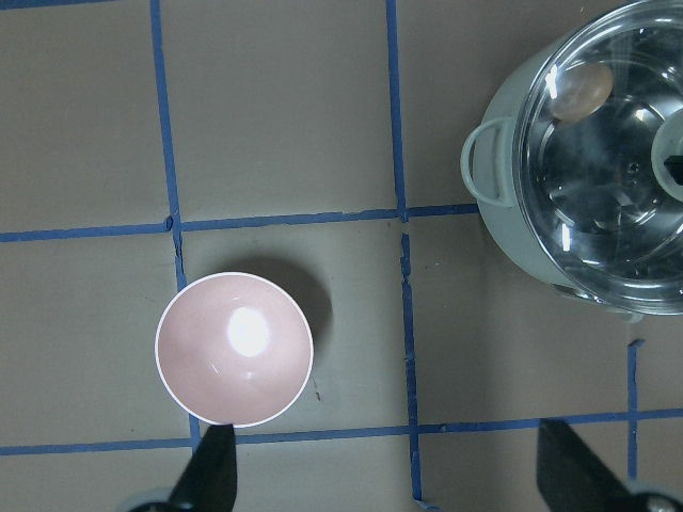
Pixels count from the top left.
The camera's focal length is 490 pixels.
Prompt: Could you tell me how far apart the spot at pixel x=74, y=443 and the spot at pixel x=228, y=357 really are in cm?
Response: 20.3 cm

Prompt: Between the spot at pixel x=69, y=178 and the spot at pixel x=380, y=218, what's the distance in cm?
Response: 32.9 cm

Prompt: From the camera, how far is the spot at pixel x=291, y=461 in cm?
Response: 54.9 cm

Prompt: please estimate depth for the spot at pixel x=345, y=461
I need it in cm.
Response: 54.9 cm

Prompt: depth of the spot at pixel x=188, y=306
I need it in cm.
Response: 48.6 cm

Prompt: Please report the distance between the lens and the spot at pixel x=380, y=218. I need it in cm.
Response: 52.1 cm

Prompt: So how far away from us is the spot at pixel x=69, y=178 in this picture in cm?
Response: 51.9 cm

Prompt: please estimate depth for the spot at pixel x=74, y=443
I need it in cm.
Response: 54.8 cm

